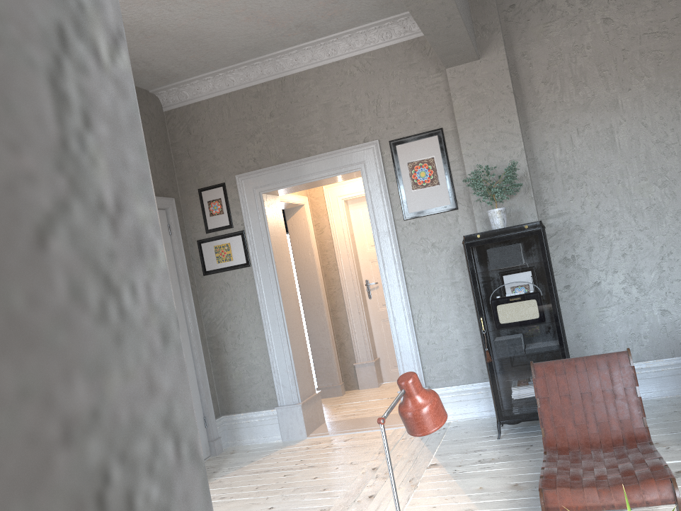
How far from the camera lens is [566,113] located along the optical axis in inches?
187

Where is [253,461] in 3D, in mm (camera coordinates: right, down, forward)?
(-705, 1668, 5102)

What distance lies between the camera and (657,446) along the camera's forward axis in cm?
364

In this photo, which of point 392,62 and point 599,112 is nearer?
point 599,112

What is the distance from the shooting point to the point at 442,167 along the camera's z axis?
5070mm

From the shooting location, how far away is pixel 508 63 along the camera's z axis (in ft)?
16.0

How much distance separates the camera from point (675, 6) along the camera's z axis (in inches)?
176

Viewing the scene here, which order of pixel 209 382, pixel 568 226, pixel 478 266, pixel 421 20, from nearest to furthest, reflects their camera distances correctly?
1. pixel 421 20
2. pixel 478 266
3. pixel 568 226
4. pixel 209 382

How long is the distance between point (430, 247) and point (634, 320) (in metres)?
1.66

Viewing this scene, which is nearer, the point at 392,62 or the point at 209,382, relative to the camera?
the point at 392,62

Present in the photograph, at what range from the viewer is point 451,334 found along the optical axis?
5.10 metres

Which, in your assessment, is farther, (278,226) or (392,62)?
(278,226)

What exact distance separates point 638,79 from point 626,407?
270 cm

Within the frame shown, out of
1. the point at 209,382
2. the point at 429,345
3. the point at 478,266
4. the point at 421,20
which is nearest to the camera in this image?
the point at 421,20

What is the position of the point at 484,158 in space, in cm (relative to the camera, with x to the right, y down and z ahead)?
(111, -75, 477)

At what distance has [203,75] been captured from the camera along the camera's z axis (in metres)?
5.55

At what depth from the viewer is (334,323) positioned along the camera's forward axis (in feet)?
24.1

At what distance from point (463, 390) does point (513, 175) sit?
1772 mm

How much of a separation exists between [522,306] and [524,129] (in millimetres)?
1455

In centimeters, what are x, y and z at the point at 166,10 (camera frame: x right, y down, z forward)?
(-115, -163, 424)

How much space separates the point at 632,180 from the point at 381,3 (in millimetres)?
2309

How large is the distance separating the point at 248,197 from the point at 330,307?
2178 mm

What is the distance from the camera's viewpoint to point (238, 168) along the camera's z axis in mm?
5672
